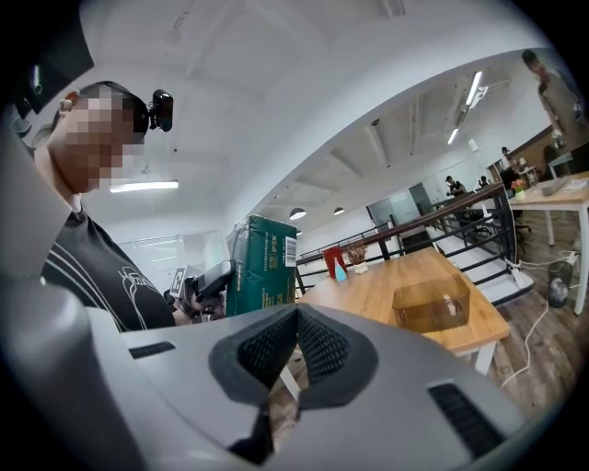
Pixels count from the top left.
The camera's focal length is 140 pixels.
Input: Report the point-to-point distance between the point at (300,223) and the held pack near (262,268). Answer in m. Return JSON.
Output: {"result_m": 8.47}
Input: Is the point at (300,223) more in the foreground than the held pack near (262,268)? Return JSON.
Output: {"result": false}
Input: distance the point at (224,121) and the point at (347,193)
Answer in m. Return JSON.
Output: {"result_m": 6.53}
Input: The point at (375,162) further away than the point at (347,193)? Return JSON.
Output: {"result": false}
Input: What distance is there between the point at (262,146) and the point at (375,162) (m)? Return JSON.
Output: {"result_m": 5.38}
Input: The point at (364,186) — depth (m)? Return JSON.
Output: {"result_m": 6.74}
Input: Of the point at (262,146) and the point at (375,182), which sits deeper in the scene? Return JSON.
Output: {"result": "point at (375,182)"}
